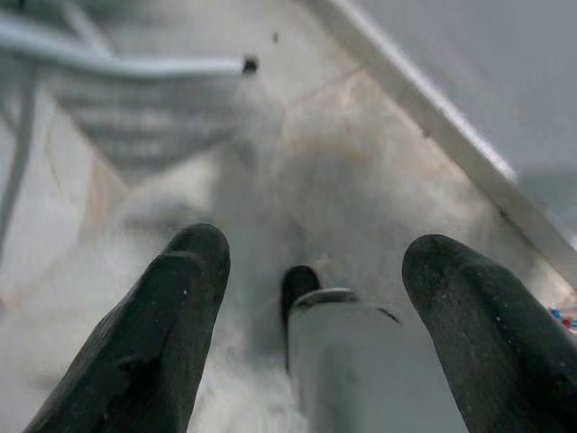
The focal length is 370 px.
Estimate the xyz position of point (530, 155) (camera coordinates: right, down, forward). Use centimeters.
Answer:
(34.9, -8.5, 53.9)

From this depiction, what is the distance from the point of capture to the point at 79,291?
65.1 cm

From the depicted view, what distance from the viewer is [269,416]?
0.625 meters

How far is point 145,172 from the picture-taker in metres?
0.674

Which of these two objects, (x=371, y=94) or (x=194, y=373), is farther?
(x=371, y=94)

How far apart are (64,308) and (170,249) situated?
2.289ft

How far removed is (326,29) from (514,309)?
0.729m

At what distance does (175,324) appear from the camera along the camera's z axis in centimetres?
6.1

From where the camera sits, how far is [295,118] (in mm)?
677

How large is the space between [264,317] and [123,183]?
0.351m

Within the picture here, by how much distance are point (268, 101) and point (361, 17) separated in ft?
0.687

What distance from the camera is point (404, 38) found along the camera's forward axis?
0.573 metres

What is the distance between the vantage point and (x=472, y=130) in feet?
1.949

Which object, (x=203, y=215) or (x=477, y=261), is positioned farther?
(x=203, y=215)

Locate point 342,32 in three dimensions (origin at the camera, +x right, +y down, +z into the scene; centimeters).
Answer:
(9.2, -33.0, 67.3)

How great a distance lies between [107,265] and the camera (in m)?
0.655

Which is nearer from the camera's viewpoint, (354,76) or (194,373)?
(194,373)

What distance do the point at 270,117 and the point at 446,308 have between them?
0.633 meters

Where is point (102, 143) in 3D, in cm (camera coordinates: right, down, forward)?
(-35.2, -13.0, 68.5)

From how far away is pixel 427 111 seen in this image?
63.9cm

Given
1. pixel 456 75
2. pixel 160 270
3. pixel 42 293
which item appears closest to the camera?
pixel 160 270

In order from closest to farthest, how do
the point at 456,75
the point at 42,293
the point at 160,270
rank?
the point at 160,270, the point at 456,75, the point at 42,293

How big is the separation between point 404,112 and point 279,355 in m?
0.486
